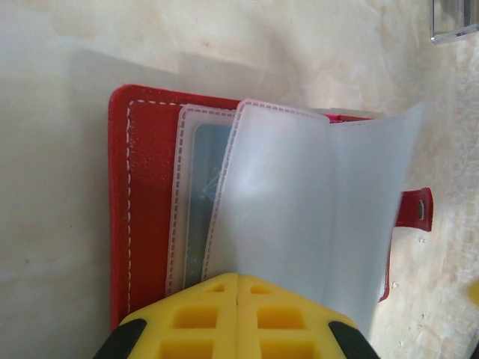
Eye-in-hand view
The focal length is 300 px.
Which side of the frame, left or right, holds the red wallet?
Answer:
left
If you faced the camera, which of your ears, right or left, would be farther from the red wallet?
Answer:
left
